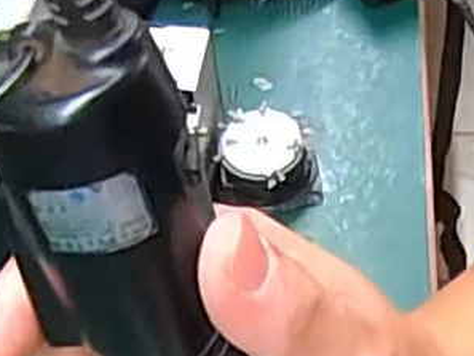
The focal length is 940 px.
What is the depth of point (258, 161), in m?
0.466
